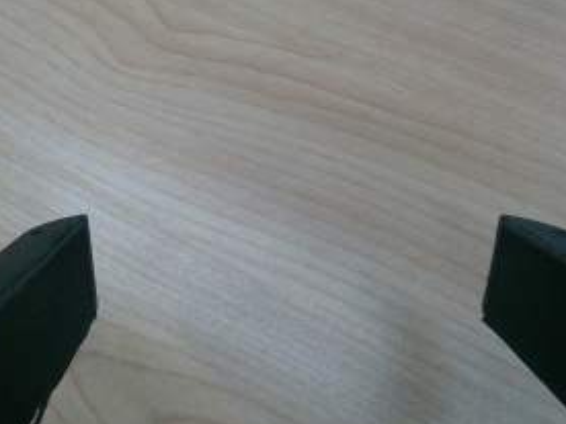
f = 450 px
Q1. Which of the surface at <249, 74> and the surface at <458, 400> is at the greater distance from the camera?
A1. The surface at <249, 74>

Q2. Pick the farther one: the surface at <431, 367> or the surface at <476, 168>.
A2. The surface at <476, 168>

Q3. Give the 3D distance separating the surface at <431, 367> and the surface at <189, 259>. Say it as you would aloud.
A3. Seventy-two millimetres

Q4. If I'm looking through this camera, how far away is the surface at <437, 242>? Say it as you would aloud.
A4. One hundred thirty-seven millimetres

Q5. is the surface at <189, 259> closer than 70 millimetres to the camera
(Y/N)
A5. N

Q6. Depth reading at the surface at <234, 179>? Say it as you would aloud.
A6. One hundred forty-four millimetres

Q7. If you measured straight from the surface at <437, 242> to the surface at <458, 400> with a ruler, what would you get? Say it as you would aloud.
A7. Forty-four millimetres

